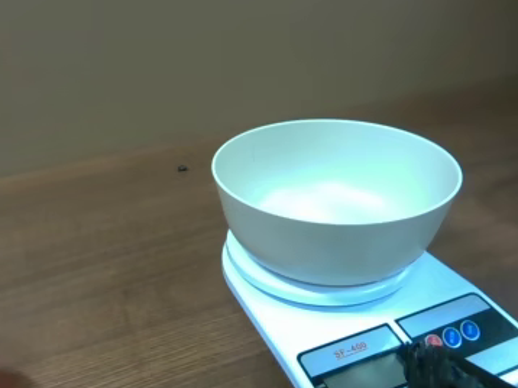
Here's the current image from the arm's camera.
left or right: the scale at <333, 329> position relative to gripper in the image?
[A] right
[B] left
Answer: A
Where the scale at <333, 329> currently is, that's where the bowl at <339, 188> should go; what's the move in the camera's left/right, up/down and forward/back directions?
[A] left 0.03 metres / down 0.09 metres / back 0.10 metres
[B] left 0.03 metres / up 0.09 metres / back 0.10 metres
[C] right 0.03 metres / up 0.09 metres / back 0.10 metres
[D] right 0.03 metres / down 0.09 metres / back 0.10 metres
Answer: A
